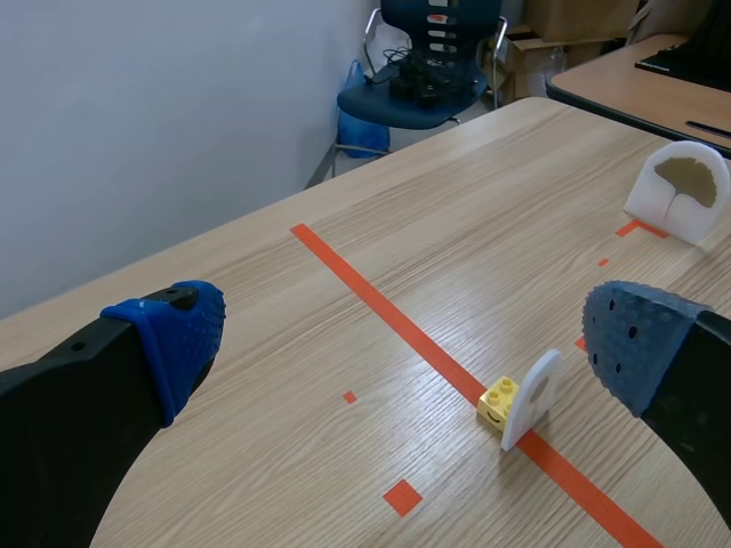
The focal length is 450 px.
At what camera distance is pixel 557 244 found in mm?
497

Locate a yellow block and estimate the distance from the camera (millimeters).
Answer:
(497, 402), 338 millimeters

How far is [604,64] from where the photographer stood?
890 millimetres

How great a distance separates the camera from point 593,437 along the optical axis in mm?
336

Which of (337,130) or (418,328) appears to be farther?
(337,130)

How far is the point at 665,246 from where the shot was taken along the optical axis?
0.489 m

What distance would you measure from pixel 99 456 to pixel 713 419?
10.5 cm

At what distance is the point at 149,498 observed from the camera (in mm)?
317

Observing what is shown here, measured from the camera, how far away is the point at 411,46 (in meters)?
1.724

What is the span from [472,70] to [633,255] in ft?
4.580

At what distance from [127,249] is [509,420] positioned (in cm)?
85.2

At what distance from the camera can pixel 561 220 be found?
1.736 feet

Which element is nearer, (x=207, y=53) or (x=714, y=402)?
(x=714, y=402)

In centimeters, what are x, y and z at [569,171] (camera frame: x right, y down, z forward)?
(27.1, -15.1, 60.5)

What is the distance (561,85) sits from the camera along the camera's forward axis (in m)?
0.820

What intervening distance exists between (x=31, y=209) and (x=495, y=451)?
753 mm

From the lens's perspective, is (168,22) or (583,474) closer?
(583,474)

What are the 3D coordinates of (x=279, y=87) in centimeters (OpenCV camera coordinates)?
(-28.3, -61.7, 140.6)
